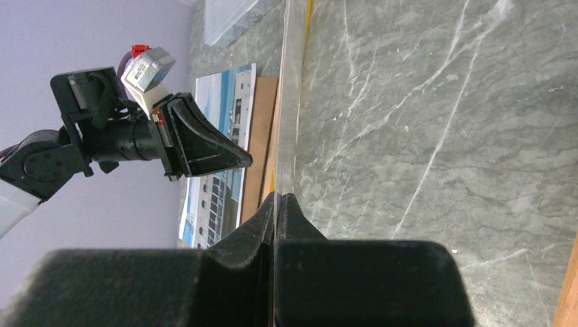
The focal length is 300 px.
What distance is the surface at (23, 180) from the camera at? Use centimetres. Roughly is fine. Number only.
33

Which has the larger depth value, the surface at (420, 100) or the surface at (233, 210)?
surface at (233, 210)

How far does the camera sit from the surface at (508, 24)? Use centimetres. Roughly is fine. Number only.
21

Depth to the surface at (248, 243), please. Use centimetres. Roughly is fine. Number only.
8

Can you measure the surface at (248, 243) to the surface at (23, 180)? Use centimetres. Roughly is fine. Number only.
38

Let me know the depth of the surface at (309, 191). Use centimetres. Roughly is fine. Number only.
37

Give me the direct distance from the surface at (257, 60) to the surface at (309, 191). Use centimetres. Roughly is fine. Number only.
25

